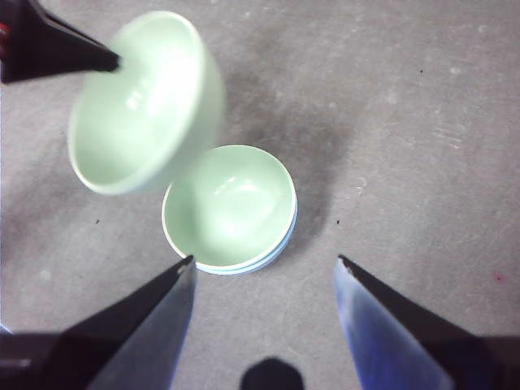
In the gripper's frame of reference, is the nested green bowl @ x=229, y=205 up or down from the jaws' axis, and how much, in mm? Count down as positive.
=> 95
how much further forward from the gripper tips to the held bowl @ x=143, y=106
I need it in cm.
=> 22.9
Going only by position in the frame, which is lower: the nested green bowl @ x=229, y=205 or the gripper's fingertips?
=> the gripper's fingertips
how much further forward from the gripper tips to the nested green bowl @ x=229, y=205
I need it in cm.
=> 27.8
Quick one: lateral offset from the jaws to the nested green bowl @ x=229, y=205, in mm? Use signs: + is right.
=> -42
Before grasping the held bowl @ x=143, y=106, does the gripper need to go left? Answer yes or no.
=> yes
